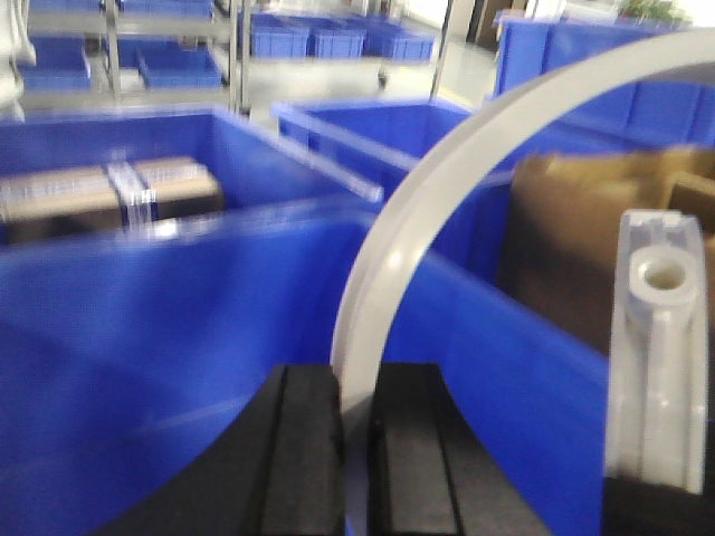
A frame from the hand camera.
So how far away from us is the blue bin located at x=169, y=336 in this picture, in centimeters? 42.4
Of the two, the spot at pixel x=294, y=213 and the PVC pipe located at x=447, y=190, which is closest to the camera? PVC pipe located at x=447, y=190
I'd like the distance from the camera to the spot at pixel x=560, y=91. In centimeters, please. 10.9
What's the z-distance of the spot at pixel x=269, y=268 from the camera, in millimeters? 450
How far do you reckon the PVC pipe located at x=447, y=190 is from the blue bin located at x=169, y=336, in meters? 0.362
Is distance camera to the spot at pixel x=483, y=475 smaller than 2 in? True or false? False
